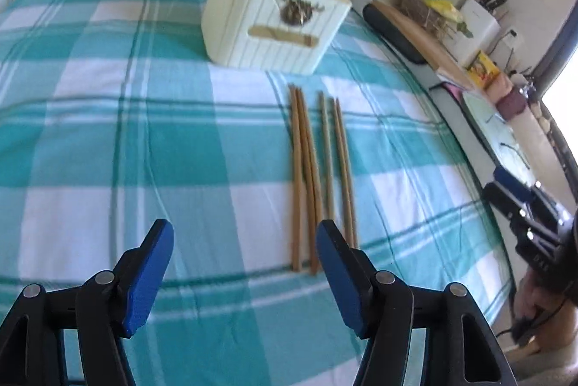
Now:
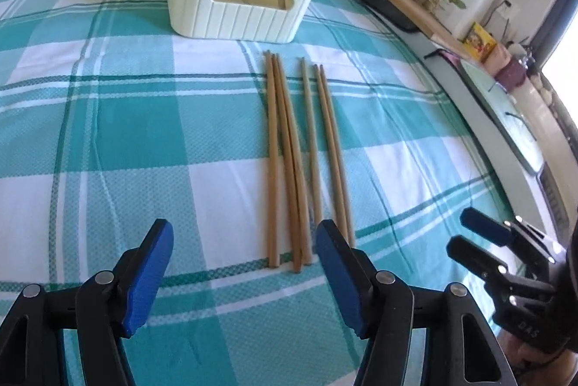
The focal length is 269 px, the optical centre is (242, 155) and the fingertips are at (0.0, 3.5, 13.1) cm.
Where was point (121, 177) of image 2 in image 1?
[174, 195]
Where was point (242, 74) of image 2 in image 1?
[271, 106]
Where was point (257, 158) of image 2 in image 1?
[284, 182]
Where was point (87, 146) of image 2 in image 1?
[141, 165]
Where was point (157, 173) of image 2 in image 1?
[205, 192]
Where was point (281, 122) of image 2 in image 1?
[303, 151]
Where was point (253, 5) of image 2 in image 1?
[283, 42]
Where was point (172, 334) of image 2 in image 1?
[217, 323]
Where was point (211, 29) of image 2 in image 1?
[245, 61]
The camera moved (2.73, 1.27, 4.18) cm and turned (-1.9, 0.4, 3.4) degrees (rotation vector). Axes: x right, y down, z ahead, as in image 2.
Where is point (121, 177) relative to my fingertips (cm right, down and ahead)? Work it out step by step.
Match in image 1: (174, 195)
Lens distortion: too large to triangulate
Depth by eye ≈ 16.7 cm
Right of the camera ≈ -8.1 cm
Down from the camera ≈ 1.5 cm
Offset = (right, down, depth) − fingertips = (-8.1, 1.5, 16.7) − (0.0, 3.5, 13.1) = (-8.1, -2.0, 3.6) cm
Between the fingers? no
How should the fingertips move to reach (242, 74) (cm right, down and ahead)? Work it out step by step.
Match in image 1: (271, 106)
Lens distortion: small
Without the rotation = (271, 106) rotated by (1.9, -0.4, -3.4) degrees = (266, 95)
Disparity in x = 266 − 242 = 24 px
Pixels from centre = 266 − 242 = 24 px
Depth = (focal length × move right − pixels from centre × move ahead) / disparity = (269 × 2.73 − 24 × 4.18) / 24 = (734.37 − 100.32) / 24 = 634.05 / 24 = 26.4 cm
Right of the camera ≈ 0.0 cm
Down from the camera ≈ -8.1 cm
Offset = (right, down, depth) − fingertips = (0.0, -8.1, 26.4) − (0.0, 3.5, 13.1) = (0.0, -11.6, 13.3) cm
Between the fingers? no
